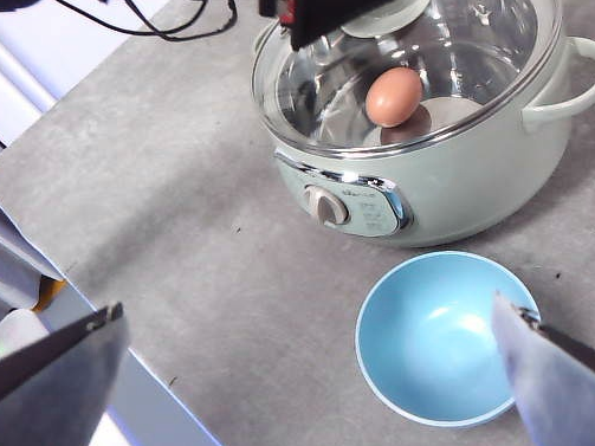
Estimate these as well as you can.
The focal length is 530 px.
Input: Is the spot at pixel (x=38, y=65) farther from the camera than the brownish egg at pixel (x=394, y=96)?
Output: yes
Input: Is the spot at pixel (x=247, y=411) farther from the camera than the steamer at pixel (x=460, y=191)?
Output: yes
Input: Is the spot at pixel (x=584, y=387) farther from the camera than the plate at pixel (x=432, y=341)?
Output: no
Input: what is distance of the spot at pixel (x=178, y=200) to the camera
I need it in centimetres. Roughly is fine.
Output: about 61 centimetres
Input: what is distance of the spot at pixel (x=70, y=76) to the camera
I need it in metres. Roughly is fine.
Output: about 1.50 metres
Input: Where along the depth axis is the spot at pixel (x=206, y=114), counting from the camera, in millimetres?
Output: about 686 millimetres
